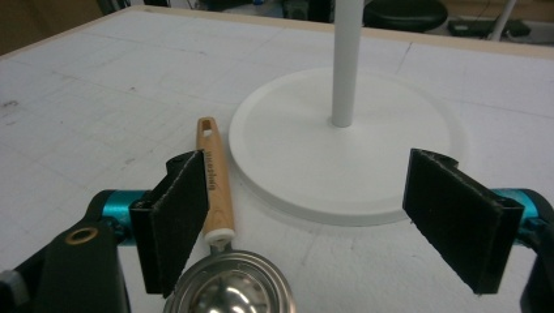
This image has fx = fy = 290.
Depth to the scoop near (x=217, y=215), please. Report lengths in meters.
The picture puts the scoop near (x=217, y=215) at a depth of 0.190 m.
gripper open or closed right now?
The gripper is open.
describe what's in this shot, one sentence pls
A gripper with two black pads is over a scuffed white tabletop, with a metal utensil with a wooden handle lying next to a round white base that has a pole rising from it.
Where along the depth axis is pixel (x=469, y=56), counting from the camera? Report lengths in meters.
Pixel (x=469, y=56) is at a depth of 0.363 m.
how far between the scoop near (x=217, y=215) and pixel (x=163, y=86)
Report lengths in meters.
The segment joining the scoop near (x=217, y=215) and pixel (x=163, y=86) has a length of 0.239 m.
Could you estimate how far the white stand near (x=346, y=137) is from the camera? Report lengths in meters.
Seen from the camera, the white stand near (x=346, y=137) lies at a depth of 0.245 m.
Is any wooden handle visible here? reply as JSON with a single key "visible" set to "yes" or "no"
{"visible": "yes"}
